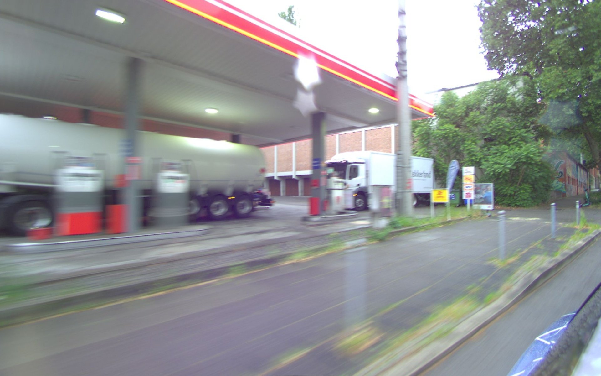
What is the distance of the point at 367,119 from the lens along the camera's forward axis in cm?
1532

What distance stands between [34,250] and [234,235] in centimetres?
449

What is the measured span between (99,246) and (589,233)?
1304cm

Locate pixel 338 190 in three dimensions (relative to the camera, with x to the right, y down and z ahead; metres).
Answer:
(1.88, 0.25, 14.03)

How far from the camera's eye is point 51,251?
22.0 feet

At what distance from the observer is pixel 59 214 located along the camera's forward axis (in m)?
7.24

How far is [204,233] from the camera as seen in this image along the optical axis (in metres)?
9.14

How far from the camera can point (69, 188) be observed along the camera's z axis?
7.31m

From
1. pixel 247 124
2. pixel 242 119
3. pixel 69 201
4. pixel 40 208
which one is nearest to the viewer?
pixel 69 201

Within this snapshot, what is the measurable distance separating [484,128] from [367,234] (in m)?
19.7

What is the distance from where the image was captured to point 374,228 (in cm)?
930

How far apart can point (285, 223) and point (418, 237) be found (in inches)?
200

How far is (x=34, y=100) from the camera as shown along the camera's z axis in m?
12.0

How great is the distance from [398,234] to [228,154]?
7.90 metres

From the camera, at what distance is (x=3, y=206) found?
8.23 metres

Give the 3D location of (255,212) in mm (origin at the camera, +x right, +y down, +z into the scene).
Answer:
(-2170, 1440, 16517)

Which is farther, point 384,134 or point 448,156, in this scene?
point 384,134

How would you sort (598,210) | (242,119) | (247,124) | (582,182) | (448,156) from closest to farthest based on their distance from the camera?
(242,119), (247,124), (598,210), (448,156), (582,182)

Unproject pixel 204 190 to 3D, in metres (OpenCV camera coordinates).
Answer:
(-3.80, 0.24, 12.81)

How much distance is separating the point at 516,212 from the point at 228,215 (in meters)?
14.9

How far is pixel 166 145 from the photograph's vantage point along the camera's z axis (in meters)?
11.6

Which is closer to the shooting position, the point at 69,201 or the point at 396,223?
the point at 69,201

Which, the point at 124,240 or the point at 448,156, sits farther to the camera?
the point at 448,156
